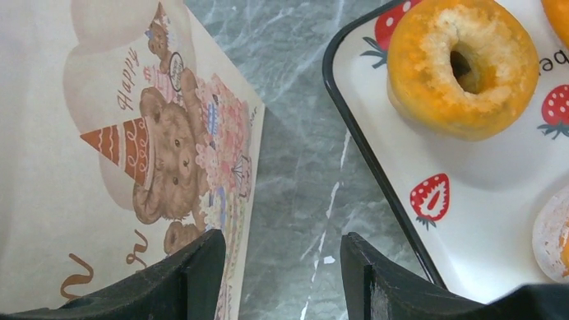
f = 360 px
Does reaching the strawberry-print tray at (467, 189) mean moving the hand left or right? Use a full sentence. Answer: From the hand's current position, the strawberry-print tray is to the right.
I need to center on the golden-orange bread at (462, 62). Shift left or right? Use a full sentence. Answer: Measured against the claw, the golden-orange bread at (462, 62) lies right.
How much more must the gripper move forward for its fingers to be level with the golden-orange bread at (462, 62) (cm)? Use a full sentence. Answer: The forward distance from the fingertips along the gripper's axis to the golden-orange bread at (462, 62) is 13.7 centimetres.
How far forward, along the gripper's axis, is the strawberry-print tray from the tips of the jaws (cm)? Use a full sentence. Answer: Along the tool axis, the strawberry-print tray sits beyond the tool tip by 9.9 centimetres.
